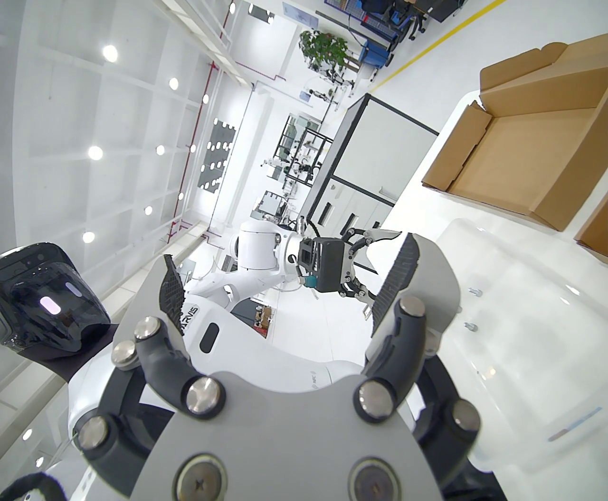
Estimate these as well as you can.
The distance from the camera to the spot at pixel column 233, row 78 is 5.23 metres.
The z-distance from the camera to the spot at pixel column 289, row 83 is 5.19 metres.
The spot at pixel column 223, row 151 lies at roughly 5.69 metres from the camera.
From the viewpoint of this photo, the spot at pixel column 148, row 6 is 2.93 metres away.
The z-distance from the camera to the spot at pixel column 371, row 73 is 4.78 metres.
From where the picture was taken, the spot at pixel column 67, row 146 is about 2.78 metres away.
